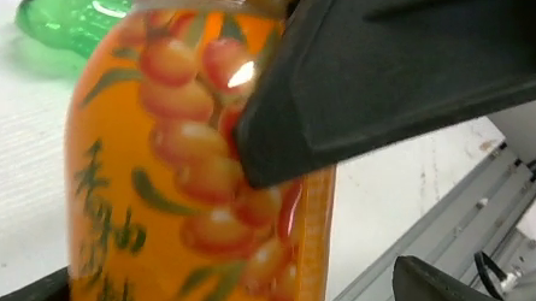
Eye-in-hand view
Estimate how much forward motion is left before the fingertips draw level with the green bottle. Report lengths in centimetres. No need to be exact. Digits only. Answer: 23
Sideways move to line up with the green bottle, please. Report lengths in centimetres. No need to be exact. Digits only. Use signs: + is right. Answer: -13
